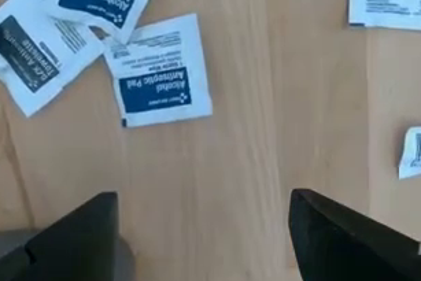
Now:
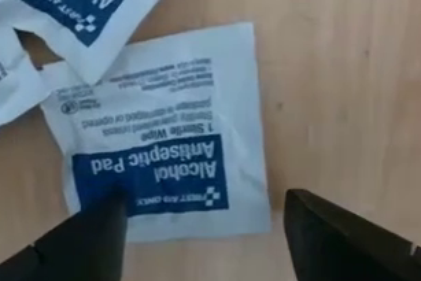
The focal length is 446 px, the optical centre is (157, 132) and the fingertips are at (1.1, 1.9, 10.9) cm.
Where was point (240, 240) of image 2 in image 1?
[200, 119]
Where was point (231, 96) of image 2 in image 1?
[189, 48]
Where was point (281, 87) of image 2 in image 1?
[210, 34]
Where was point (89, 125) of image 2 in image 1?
[125, 63]
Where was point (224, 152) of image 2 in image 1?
[188, 76]
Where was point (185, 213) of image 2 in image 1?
[172, 107]
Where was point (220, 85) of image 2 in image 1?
[184, 43]
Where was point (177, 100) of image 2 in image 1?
[165, 51]
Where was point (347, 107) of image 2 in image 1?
[245, 38]
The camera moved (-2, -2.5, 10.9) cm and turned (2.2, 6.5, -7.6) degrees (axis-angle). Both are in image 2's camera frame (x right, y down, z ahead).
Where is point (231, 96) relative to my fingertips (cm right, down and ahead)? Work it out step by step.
Match in image 1: (189, 48)
Lens distortion: small
Corrected for the turn = (189, 48) rotated by (-2.2, -6.5, 7.6) degrees = (148, 67)
Parallax in x = 148 − 231 = -83 px
Pixels from centre = 148 − 157 = -9 px
Depth = (focal length × move right − pixels from centre × move ahead) ÷ parallax = (446 × (-2) − (-9) × 10.9) ÷ (-83) = (-892 − (-98.1)) ÷ (-83) = -793.9 ÷ (-83) = 9.6 cm
Right of the camera = (x − centre x) × depth ÷ focal length = (231 − 157) × 9.6 ÷ 446 = 1.6 cm
Down from the camera = (y − centre y) × depth ÷ focal length = (96 − 132) × 9.6 ÷ 446 = -0.8 cm
Offset = (right, down, depth) − fingertips = (1.6, -0.8, 9.6) − (1.1, 1.9, 10.9) = (0.5, -2.7, -1.3) cm
Between the fingers? no
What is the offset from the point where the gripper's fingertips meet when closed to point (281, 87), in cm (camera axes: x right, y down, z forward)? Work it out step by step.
Match in image 1: (210, 34)
Lens distortion: small
Corrected for the turn = (210, 34) rotated by (-2.2, -6.5, 7.6) degrees = (170, 57)
Parallax in x = 170 − 281 = -111 px
Pixels from centre = 170 − 157 = 13 px
Depth = (focal length × move right − pixels from centre × move ahead) ÷ parallax = (446 × (-2) − 13 × 10.9) ÷ (-111) = (-892 − 141.7) ÷ (-111) = -1033.7 ÷ (-111) = 9.3 cm
Right of the camera = (x − centre x) × depth ÷ focal length = (281 − 157) × 9.3 ÷ 446 = 2.6 cm
Down from the camera = (y − centre y) × depth ÷ focal length = (87 − 132) × 9.3 ÷ 446 = -0.9 cm
Offset = (right, down, depth) − fingertips = (2.6, -0.9, 9.3) − (1.1, 1.9, 10.9) = (1.5, -2.8, -1.6) cm
Between the fingers? no
